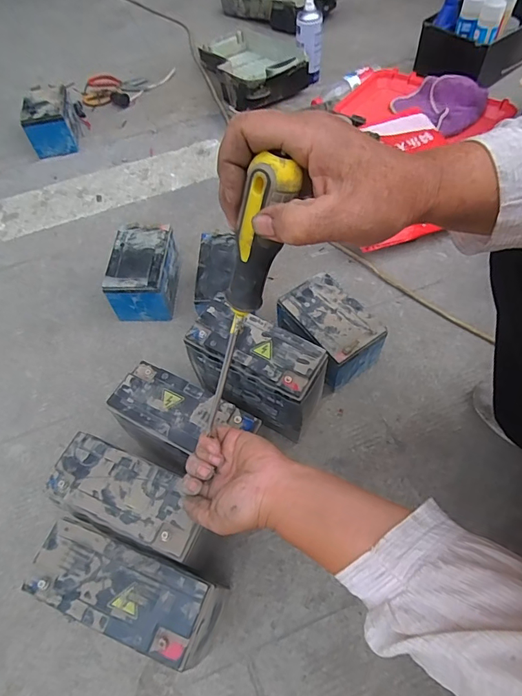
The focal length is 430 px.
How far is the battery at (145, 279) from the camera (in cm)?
79.3
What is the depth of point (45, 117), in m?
1.04
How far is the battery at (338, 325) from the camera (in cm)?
69.2
